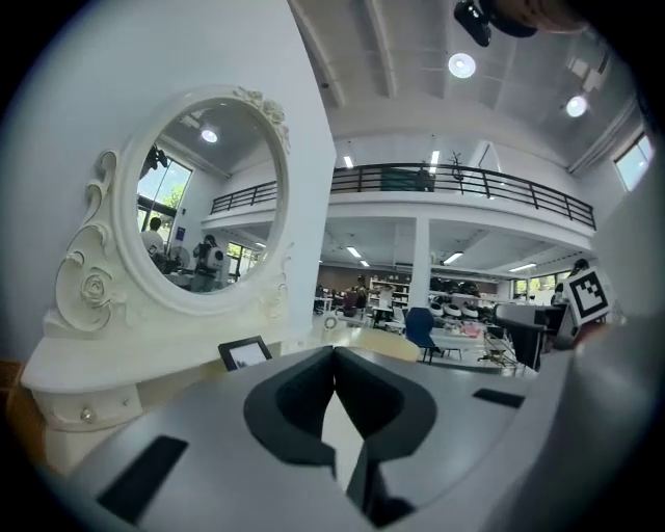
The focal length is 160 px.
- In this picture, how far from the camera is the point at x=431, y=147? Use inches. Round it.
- Looks like 120 in.
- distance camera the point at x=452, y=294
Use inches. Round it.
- I'd estimate 88 in.
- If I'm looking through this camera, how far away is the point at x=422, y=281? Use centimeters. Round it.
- It's 234 cm away.
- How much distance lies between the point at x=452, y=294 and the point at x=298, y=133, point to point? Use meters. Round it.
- It comes to 2.94 m.
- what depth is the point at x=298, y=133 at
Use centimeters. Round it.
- It's about 56 cm away.
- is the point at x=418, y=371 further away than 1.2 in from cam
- yep
